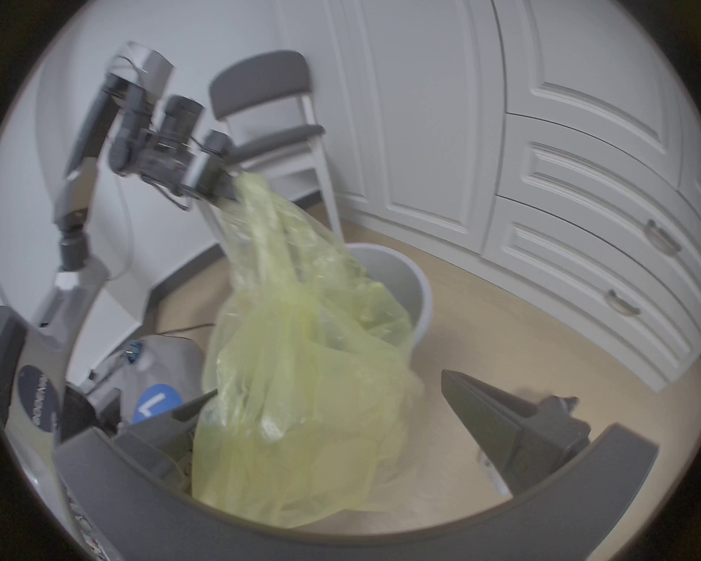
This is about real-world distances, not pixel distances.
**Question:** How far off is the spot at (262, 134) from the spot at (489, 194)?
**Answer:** ~1008 mm

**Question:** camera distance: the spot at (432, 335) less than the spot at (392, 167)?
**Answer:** Yes

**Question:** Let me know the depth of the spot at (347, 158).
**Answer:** ~645 mm

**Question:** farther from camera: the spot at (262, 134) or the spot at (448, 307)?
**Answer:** The spot at (262, 134)

